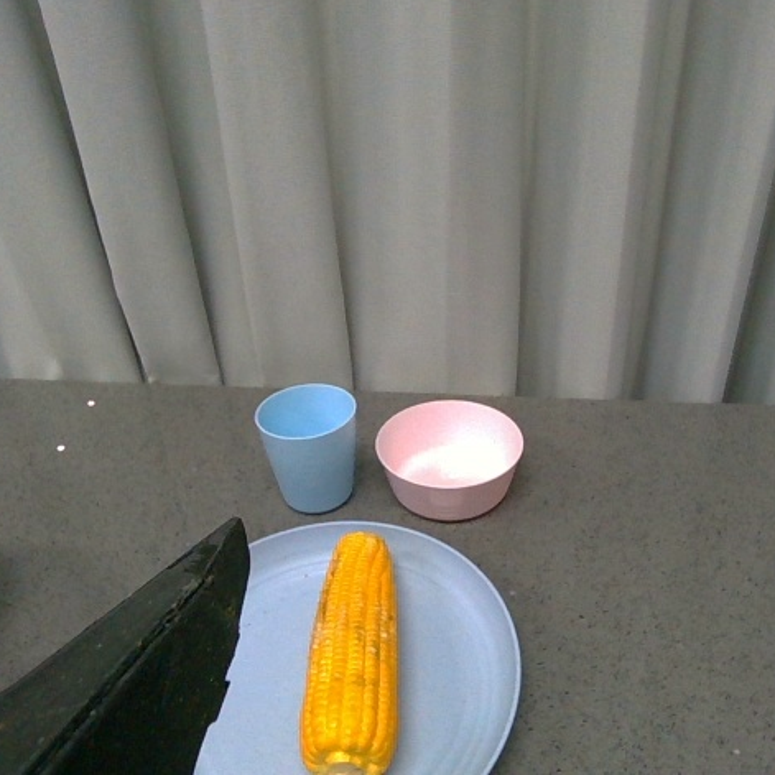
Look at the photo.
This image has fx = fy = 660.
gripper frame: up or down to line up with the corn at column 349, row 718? Go down.
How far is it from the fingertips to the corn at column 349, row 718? It measures 27 centimeters.
